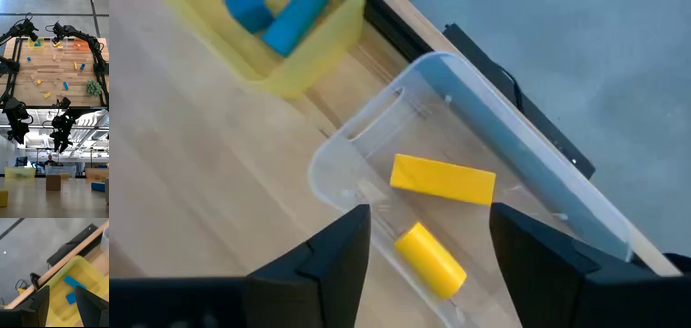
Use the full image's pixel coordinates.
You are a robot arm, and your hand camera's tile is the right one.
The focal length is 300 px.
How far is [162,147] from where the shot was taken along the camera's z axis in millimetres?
286

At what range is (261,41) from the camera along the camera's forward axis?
0.981 ft

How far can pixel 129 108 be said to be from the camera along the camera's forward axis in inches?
11.45

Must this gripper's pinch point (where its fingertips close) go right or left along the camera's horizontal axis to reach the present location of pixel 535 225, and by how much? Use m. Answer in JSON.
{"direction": "right", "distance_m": 0.027}

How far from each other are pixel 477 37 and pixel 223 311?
1.304 metres

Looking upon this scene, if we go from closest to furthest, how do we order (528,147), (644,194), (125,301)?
(125,301) < (528,147) < (644,194)

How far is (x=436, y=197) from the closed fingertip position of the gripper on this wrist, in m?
0.171

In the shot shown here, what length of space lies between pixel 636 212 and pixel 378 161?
1.232 m

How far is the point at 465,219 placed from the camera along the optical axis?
27.6 centimetres

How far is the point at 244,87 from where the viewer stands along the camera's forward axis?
0.293 metres

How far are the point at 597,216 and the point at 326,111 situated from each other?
0.262 m

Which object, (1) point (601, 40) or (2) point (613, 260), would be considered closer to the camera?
(2) point (613, 260)

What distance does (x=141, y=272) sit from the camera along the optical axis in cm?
27.2

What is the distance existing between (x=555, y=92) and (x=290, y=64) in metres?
1.169

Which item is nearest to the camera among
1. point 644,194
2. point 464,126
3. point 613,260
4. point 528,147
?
point 613,260

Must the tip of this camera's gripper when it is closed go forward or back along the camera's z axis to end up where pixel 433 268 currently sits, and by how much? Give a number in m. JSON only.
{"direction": "forward", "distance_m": 0.131}

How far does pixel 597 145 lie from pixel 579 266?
1291 mm

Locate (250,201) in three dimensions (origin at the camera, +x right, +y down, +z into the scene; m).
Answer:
(-0.147, 0.035, 0.279)

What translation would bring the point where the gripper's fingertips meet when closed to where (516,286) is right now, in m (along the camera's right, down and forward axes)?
(0.022, 0.017, -0.024)

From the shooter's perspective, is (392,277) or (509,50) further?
(509,50)

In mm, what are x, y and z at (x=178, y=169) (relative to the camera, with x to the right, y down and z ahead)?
(-220, 4, 283)

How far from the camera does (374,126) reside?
287 millimetres

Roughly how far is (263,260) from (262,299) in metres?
0.267

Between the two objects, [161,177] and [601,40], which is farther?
[601,40]

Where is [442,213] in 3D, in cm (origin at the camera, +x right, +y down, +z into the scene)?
(3.6, 4.5, 27.7)

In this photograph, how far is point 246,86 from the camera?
0.962ft

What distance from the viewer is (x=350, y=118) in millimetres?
289
